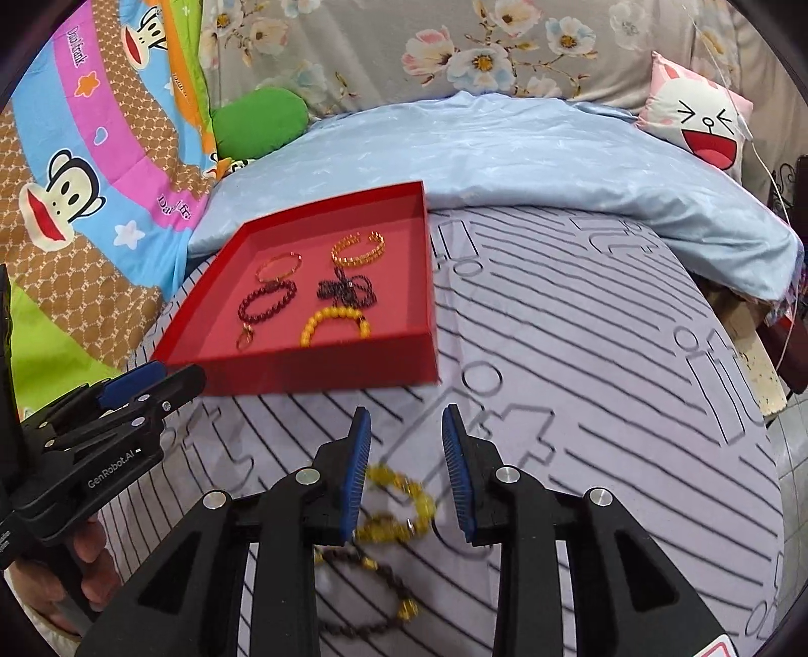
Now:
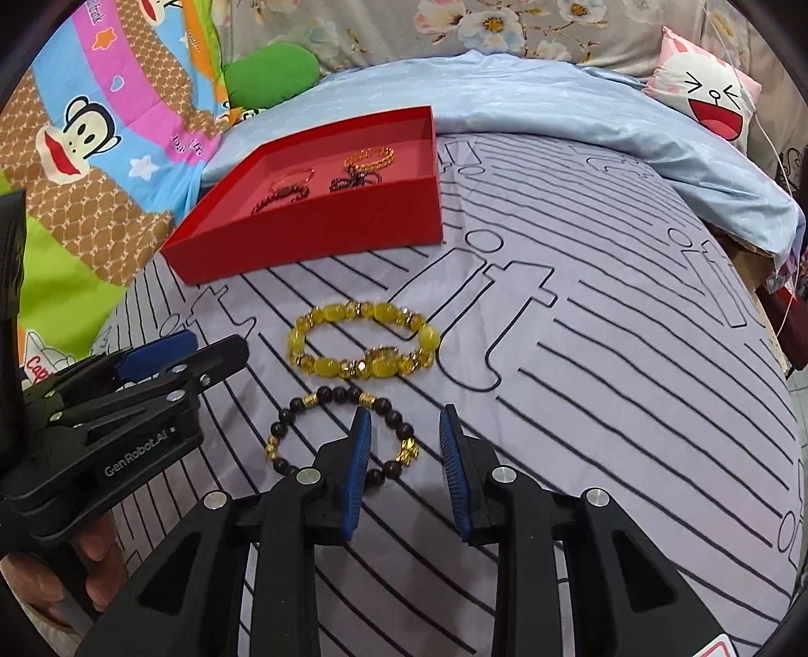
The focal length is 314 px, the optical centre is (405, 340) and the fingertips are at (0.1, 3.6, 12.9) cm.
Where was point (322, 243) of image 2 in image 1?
[313, 382]
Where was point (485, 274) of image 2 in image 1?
[482, 425]
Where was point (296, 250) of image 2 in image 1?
[287, 386]
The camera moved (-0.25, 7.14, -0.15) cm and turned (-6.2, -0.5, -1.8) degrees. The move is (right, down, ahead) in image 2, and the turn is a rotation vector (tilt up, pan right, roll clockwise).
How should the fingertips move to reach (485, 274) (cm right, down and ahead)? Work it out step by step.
In image 1: (482, 425)
Lens distortion: small
Corrected for the turn = (482, 425) rotated by (6.2, 0.5, 1.8) degrees = (481, 392)
Parallax in y = 392 - 274 = 118 px
Pixels from centre = 392 - 340 = 52 px
Depth = (focal length × move down - pixels from centre × move ahead) / parallax = (314 × 7.14 - 52 × (-0.15)) / 118 = (2241.96 - (-7.8)) / 118 = 2249.76 / 118 = 19.1 cm
Right of the camera ≈ 5.1 cm
Down from the camera ≈ -4.2 cm
From the fingertips = (right, down, depth) - fingertips = (5.1, -4.2, 19.1) - (0.1, 3.6, 12.9) = (5.0, -7.8, 6.2) cm
Would closing now pinch that exact spot? no
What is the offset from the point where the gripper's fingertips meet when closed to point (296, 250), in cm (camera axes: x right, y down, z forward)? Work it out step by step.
In image 1: (287, 386)
Lens distortion: too large to triangulate
Depth ≈ 21.1 cm
Right of the camera ≈ -7.9 cm
Down from the camera ≈ -6.5 cm
From the fingertips = (right, down, depth) - fingertips = (-7.9, -6.5, 21.1) - (0.1, 3.6, 12.9) = (-8.0, -10.1, 8.2) cm
Would closing now pinch that exact spot? no
